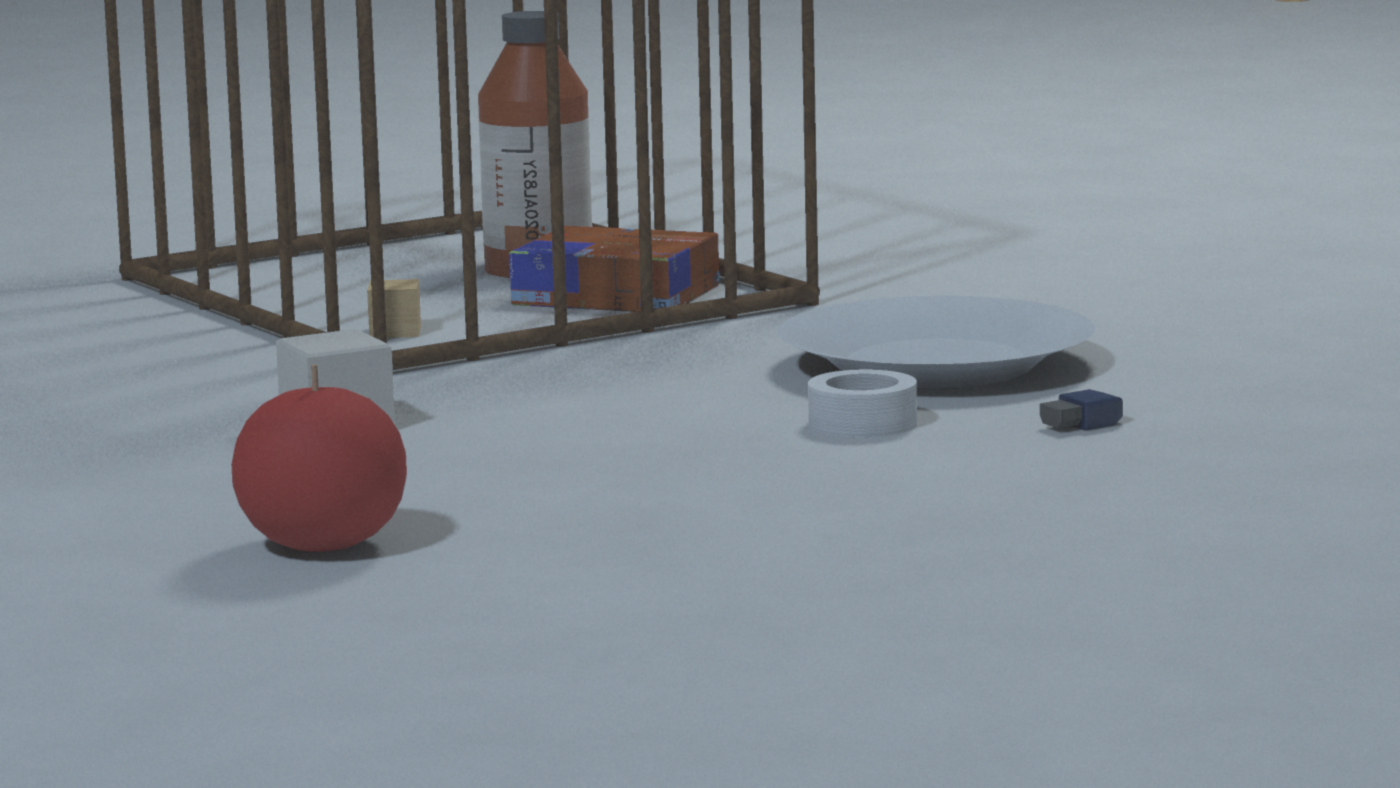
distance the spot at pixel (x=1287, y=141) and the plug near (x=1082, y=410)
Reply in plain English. 0.75 m
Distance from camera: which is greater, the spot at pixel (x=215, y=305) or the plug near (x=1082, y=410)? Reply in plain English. That's the spot at pixel (x=215, y=305).
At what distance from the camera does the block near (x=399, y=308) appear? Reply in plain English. About 1.81 m.
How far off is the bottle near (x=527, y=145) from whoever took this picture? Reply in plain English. It's 1.93 m away.
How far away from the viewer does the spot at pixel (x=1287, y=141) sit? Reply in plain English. It's about 2.30 m away.
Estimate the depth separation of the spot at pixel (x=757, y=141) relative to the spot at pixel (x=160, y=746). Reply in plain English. The spot at pixel (x=757, y=141) sits 0.67 m further back.
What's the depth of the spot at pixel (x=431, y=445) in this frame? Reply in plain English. Maybe 1.60 m.
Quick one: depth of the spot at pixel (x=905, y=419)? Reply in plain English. I'd say 1.60 m.
